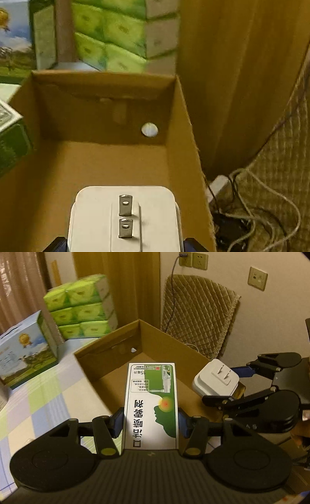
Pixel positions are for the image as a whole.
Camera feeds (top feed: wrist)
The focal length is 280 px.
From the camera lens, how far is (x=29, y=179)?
1.257 feet

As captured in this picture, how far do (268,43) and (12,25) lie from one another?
2.141ft

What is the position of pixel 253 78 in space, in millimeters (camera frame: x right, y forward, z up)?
(293, 818, 147)

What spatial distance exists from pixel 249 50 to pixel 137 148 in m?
0.483

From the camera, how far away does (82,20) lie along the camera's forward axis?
26.06 inches

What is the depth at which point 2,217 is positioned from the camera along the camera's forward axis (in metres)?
0.292

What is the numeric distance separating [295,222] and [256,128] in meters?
0.371

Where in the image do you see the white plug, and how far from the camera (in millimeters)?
(124,235), 119 millimeters

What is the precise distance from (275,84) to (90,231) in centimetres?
84.0

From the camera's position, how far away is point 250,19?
0.710 metres

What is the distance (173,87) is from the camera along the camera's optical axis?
41.7cm

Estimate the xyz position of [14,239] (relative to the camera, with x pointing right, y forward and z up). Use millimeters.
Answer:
(-172, 303, -136)

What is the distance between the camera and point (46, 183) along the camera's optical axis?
1.278ft

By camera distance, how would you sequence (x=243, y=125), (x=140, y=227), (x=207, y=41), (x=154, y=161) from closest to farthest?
(x=140, y=227), (x=154, y=161), (x=207, y=41), (x=243, y=125)

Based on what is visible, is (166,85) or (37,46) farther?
(37,46)

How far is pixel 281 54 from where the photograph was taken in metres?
0.779

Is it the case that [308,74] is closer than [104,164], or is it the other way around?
[104,164]

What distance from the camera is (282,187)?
724mm
